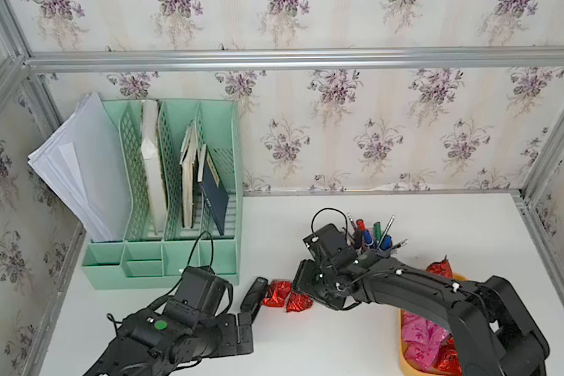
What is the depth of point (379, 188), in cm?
128.0
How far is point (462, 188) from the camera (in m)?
1.284
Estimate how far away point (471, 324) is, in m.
0.538
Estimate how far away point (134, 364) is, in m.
0.520
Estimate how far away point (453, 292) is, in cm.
58.8
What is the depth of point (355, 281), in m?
0.716
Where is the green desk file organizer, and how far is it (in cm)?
(181, 165), 99.9 cm
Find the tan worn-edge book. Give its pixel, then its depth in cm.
(187, 160), 100.0 cm
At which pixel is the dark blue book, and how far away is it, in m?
(213, 190), 1.115 m
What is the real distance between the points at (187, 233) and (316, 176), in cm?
37.4
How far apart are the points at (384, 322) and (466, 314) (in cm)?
47.7
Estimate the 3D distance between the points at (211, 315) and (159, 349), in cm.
12.2
